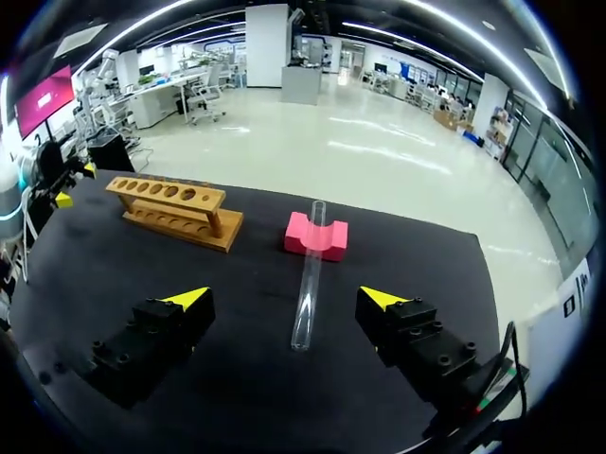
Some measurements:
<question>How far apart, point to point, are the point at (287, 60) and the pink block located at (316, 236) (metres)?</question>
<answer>About 5.060 metres, straight-line.</answer>
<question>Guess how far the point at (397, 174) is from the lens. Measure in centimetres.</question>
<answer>I'd estimate 197.0 centimetres.</answer>
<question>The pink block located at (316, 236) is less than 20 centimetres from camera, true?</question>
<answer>no</answer>
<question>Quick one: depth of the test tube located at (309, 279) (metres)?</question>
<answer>Looks like 0.248 metres.</answer>
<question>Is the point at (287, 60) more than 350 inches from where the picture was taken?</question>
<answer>no</answer>
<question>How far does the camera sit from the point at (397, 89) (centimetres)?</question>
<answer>Looks like 443.3 centimetres.</answer>
